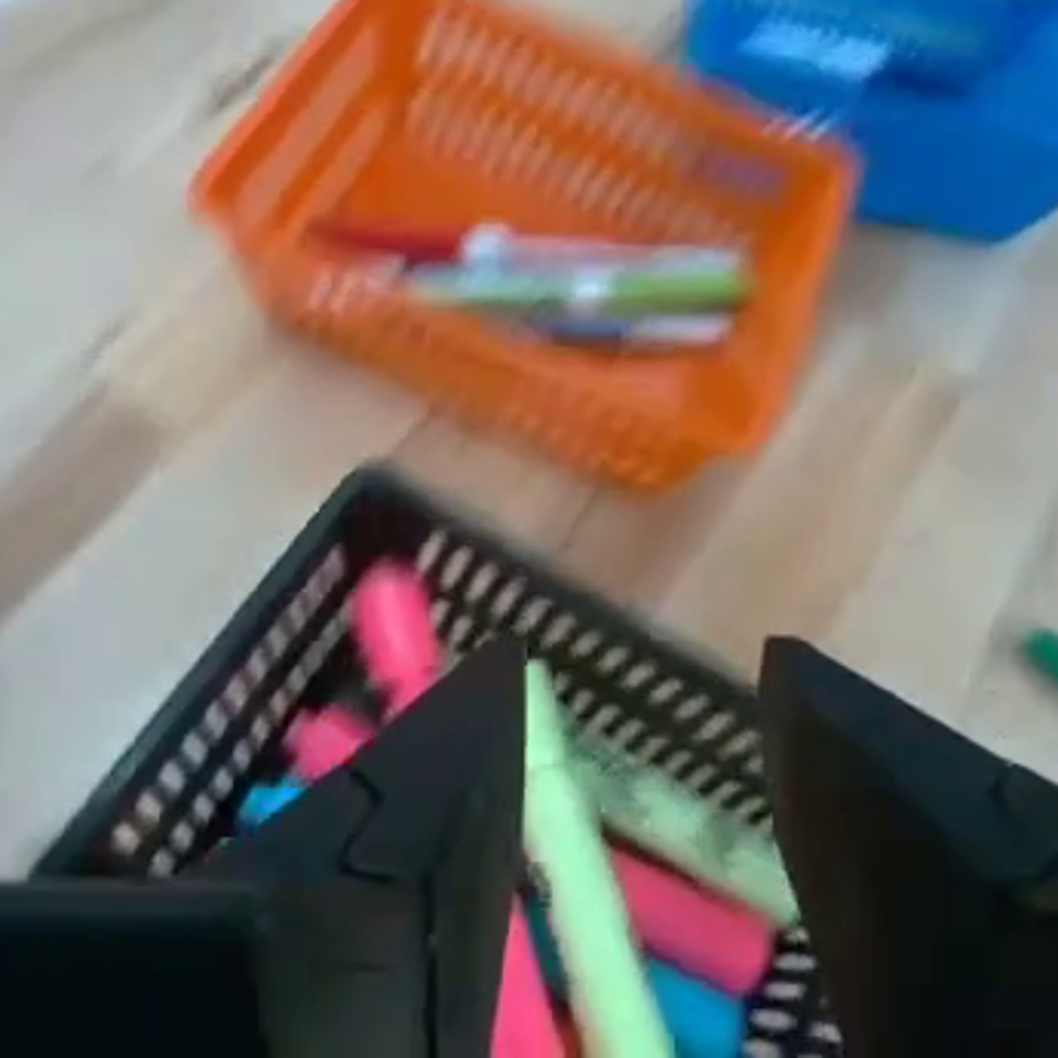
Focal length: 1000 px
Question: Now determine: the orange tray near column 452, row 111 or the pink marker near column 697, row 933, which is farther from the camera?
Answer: The orange tray.

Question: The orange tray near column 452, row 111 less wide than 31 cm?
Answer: Yes.

